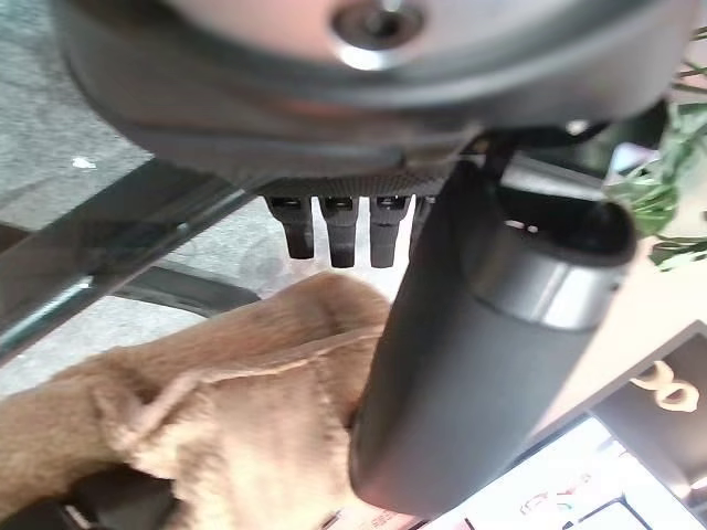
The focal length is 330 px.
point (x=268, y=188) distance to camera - 10.4 centimeters
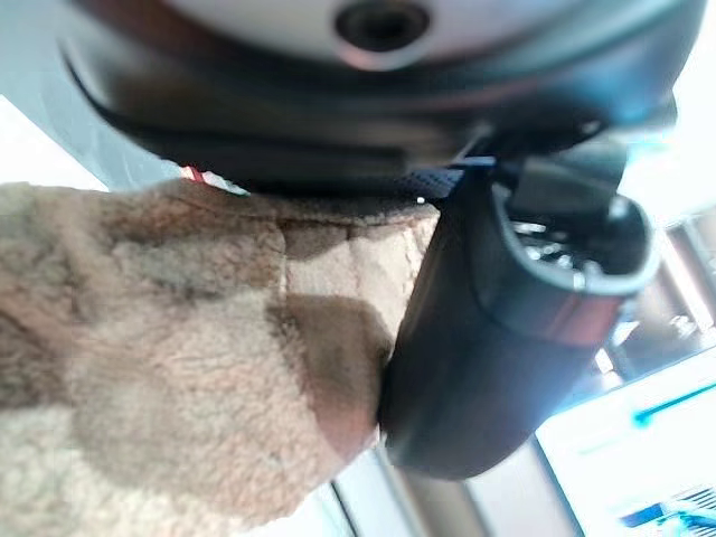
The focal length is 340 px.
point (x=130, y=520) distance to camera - 6.6 centimeters
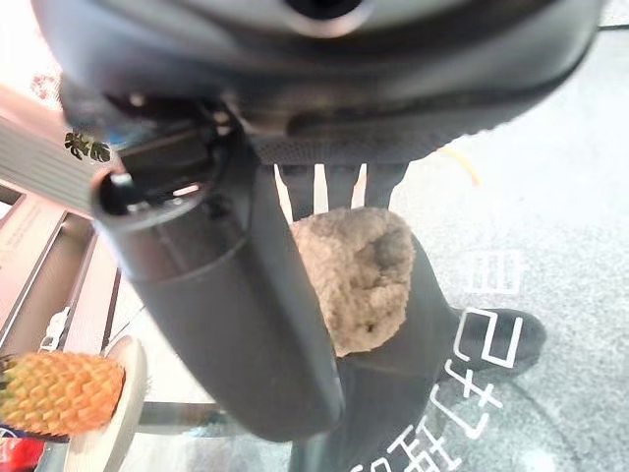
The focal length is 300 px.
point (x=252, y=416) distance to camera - 7.5 centimeters
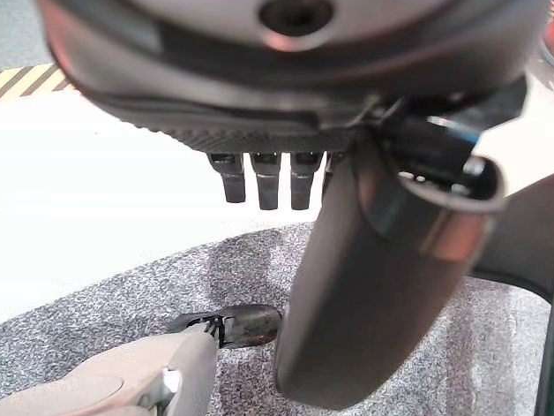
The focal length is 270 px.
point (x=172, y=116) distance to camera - 6.3 centimeters
